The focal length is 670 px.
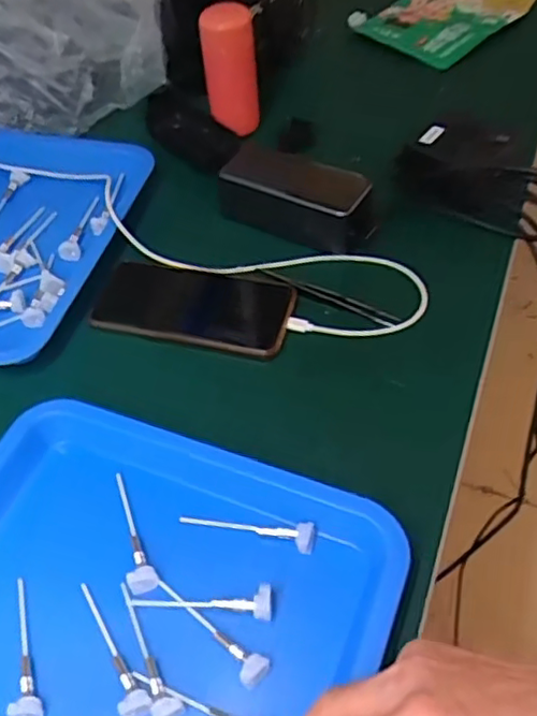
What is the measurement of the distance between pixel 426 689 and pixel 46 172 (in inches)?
23.88

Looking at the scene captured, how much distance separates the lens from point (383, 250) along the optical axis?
0.587 metres

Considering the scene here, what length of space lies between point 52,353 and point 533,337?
1256 mm

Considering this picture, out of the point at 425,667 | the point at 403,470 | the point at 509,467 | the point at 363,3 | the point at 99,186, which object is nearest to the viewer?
the point at 425,667

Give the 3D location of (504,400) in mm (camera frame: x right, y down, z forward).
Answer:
(489, 90, 1420)

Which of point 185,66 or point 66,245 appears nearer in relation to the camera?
point 66,245

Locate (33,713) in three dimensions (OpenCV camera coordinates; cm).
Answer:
(-13.2, 20.0, 36.5)

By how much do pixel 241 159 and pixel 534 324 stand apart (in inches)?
45.24

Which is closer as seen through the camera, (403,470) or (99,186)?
(403,470)

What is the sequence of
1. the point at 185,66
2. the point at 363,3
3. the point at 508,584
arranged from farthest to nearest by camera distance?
the point at 508,584 → the point at 363,3 → the point at 185,66

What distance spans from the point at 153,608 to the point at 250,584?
6.2 centimetres

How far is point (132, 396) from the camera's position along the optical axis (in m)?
0.537

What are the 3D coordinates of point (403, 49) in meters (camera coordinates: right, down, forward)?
(0.162, -0.372, 0.829)

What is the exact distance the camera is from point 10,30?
669 mm

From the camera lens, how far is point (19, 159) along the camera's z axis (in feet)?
2.280

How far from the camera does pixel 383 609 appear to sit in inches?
15.18

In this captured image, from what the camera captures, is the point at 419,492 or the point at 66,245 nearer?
the point at 419,492

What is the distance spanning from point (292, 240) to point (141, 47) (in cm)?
30.1

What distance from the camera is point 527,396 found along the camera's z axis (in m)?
1.419

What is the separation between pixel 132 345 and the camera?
546 mm

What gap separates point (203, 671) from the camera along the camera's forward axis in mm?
395

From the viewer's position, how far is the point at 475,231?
2.018 feet
